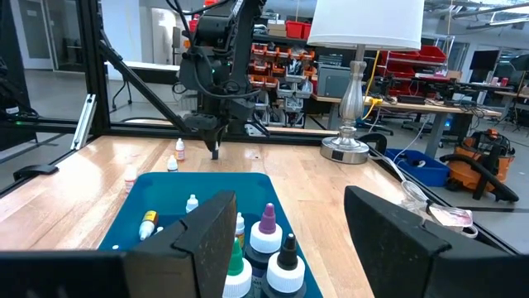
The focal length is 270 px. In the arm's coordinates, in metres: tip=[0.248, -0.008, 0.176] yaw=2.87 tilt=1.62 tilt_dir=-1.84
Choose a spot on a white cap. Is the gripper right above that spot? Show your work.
White cap: pixel (285, 280)
Where the gripper would land: below the picture
Error right in the picture ≈ 0.011 m
Error up in the picture ≈ 0.053 m
Picture right, in the arm's axes = (cos(yaw), sin(yaw)) = (cos(2.87), sin(2.87)) = (-0.963, 0.268)
Picture up, in the arm's axes = (-sin(yaw), cos(yaw)) = (-0.268, -0.963)
Move = error right × picture right + error up × picture up = 0.011 × (-0.963, 0.268) + 0.053 × (-0.268, -0.963) = (-0.025, -0.048) m
Goal = tip + move = (0.248, -0.008) + (-0.025, -0.048) = (0.223, -0.056) m
Length of the move = √((-0.025)² + (-0.048)²) = 0.054 m
Lined up (within 0.02 m)? 0.054 ≥ 0.02, so no
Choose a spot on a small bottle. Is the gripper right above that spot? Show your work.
Small bottle: pixel (150, 222)
Where the gripper would land: below the picture
Error right in the picture ≈ -0.151 m
Error up in the picture ≈ 0.209 m
Picture right, in the arm's axes = (cos(yaw), sin(yaw)) = (cos(2.87), sin(2.87)) = (-0.963, 0.268)
Picture up, in the arm's axes = (-sin(yaw), cos(yaw)) = (-0.268, -0.963)
Move = error right × picture right + error up × picture up = -0.151 × (-0.963, 0.268) + 0.209 × (-0.268, -0.963) = (0.089, -0.242) m
Goal = tip + move = (0.248, -0.008) + (0.089, -0.242) = (0.337, -0.250) m
Length of the move = √(0.089² + (-0.242)²) = 0.258 m
Lined up (within 0.02 m)? 0.258 ≥ 0.02, so no
